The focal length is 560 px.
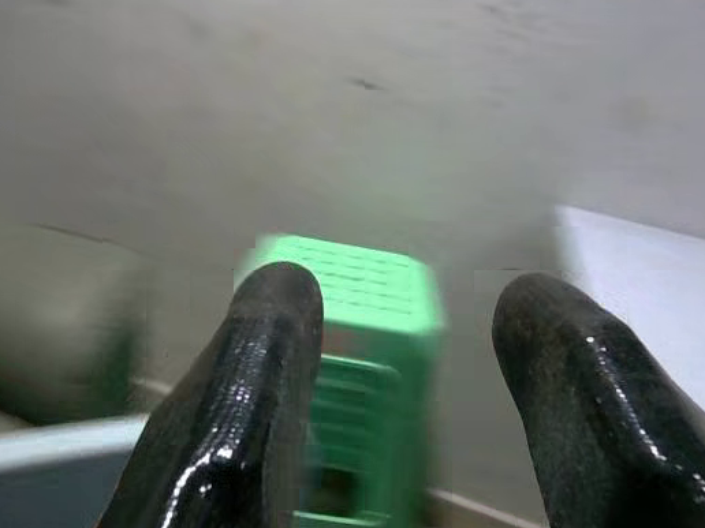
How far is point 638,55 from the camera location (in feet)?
2.72

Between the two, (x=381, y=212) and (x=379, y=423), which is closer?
(x=379, y=423)

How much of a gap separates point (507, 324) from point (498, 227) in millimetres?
873

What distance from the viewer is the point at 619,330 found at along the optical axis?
74mm

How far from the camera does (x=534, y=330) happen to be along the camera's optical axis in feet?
0.28

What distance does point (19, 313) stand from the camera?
2.859 feet

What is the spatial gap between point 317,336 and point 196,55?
101.9cm

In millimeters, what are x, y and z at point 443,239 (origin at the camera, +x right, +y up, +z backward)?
(160, 43, -971)

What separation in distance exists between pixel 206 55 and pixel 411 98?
0.38 meters

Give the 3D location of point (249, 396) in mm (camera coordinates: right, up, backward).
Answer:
(-11, -15, -62)

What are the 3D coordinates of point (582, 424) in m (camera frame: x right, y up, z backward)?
(0.028, -0.020, -0.067)

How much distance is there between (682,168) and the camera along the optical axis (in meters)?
0.85

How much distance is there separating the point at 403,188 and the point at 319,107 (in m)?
0.20

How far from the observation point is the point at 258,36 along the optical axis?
950mm

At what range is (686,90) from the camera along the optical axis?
2.715ft

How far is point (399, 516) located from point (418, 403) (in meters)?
0.20

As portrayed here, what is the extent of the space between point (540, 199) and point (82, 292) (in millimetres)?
749

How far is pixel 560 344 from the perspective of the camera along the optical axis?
0.07 m

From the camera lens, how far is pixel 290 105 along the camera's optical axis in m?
0.97
